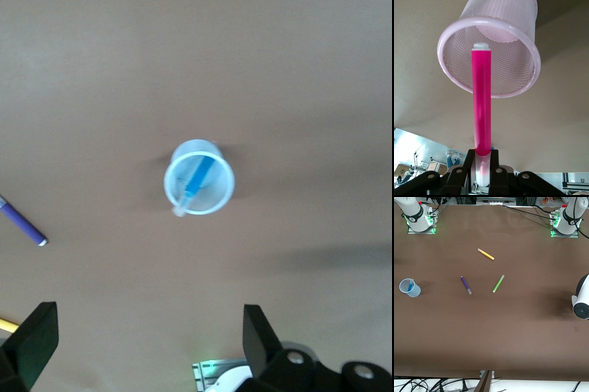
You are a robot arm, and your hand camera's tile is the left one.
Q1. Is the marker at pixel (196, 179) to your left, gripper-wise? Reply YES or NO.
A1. NO

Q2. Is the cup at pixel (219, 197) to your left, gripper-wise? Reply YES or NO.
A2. NO

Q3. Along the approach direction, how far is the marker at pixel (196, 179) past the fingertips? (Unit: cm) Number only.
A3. 29.7

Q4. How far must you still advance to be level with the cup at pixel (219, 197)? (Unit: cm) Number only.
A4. 29.3

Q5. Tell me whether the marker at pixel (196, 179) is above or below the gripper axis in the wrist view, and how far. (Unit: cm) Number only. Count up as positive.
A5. 5.1

